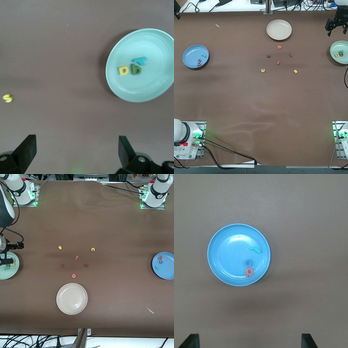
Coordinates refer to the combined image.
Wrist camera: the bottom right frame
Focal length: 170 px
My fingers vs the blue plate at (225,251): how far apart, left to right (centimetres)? Approximately 10.9 cm left.
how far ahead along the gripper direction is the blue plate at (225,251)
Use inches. Looks like 15.9 in.
